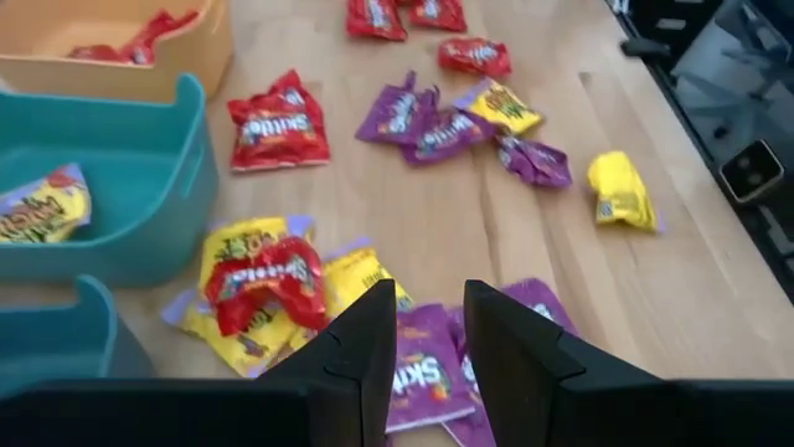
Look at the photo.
| est. length of the purple candy packet at [534, 160] | 6.4 cm |
